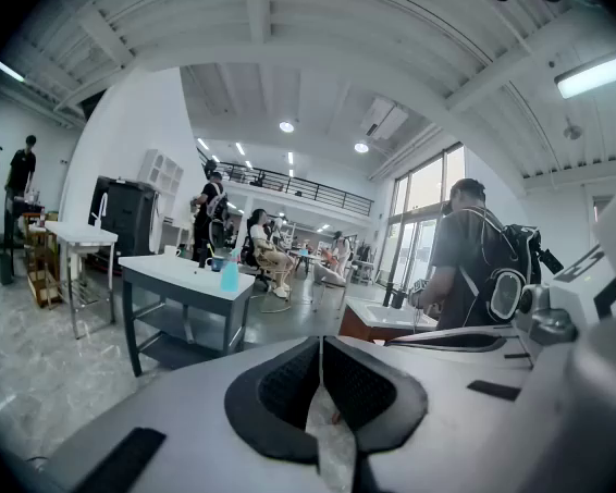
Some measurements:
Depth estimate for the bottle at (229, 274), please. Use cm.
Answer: Its depth is about 68.8 cm.
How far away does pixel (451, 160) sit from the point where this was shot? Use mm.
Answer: Approximately 3234 mm.
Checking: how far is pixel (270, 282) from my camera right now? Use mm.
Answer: Roughly 2504 mm.
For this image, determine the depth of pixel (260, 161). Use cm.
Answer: 663.4 cm, roughly.
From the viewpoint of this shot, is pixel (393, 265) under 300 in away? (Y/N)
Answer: Y
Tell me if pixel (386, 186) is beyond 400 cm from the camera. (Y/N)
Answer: Y
